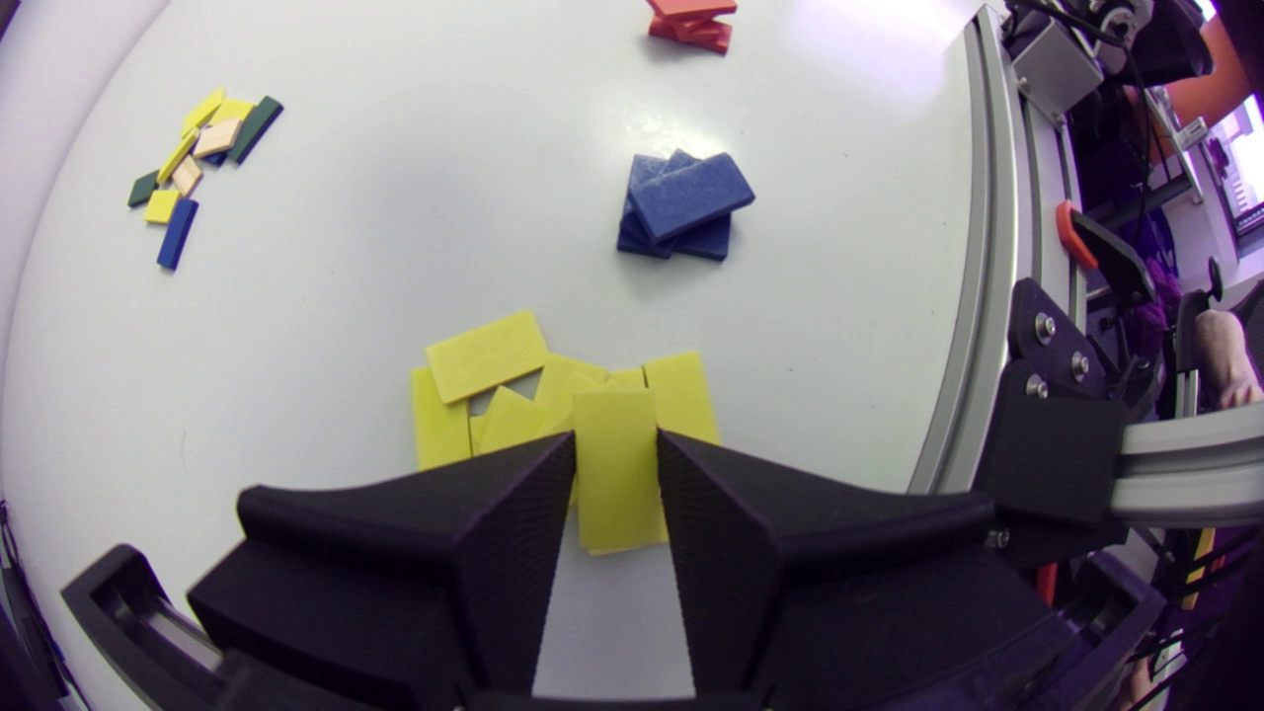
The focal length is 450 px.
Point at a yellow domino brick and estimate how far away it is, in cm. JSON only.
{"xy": [498, 352], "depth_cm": 15.6}
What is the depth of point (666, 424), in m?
0.151
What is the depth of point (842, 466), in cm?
15.7
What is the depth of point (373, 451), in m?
0.152
